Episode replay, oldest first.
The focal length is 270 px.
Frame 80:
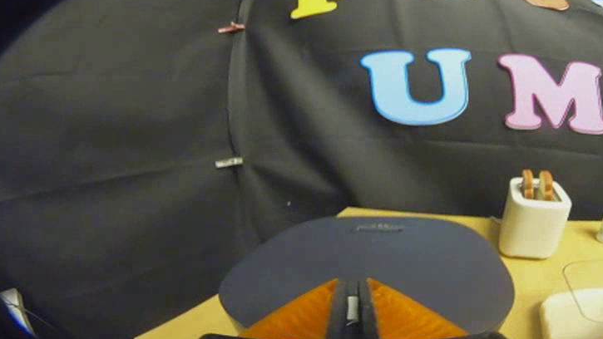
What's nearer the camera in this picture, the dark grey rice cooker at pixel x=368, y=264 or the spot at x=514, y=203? The dark grey rice cooker at pixel x=368, y=264.
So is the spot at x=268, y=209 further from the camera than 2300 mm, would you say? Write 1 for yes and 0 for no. 0
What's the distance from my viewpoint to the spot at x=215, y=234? Roughly 970 mm.
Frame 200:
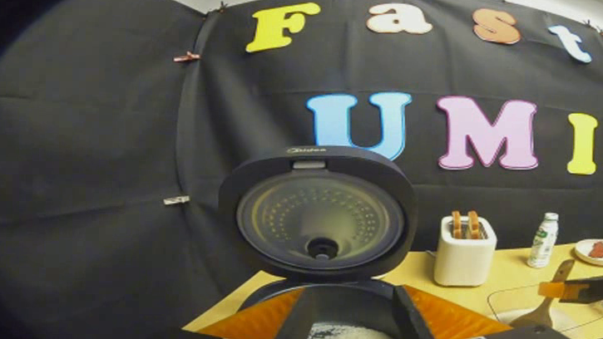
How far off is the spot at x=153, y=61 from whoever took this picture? Roughly 824 mm.
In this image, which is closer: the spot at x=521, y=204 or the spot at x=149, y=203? The spot at x=521, y=204.
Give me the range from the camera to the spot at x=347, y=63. Roughly 790 mm.
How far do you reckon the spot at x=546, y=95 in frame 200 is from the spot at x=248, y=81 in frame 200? Roughly 1026 mm.
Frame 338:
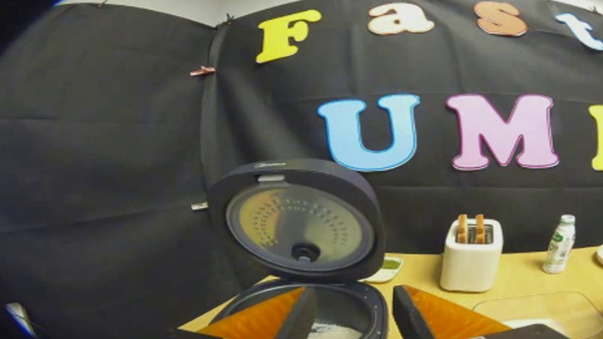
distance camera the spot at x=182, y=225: Roughly 989 mm.
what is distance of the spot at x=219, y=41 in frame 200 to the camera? Roughly 910 mm.
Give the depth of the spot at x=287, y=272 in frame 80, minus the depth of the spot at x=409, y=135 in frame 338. -573 mm.
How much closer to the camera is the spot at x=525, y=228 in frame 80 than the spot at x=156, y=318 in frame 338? 447 mm.
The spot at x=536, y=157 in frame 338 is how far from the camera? Roughly 555 mm.
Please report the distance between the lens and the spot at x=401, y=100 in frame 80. Roughly 712 mm.
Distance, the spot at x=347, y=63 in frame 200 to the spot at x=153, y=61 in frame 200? Roughly 726 mm.
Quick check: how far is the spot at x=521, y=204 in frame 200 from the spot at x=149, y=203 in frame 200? Roughly 1294 mm.
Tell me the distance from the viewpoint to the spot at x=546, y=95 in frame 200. Roughly 550 mm.
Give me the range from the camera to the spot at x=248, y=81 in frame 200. Roughly 888 mm.
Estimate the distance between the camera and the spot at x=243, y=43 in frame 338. Roughly 994 mm.
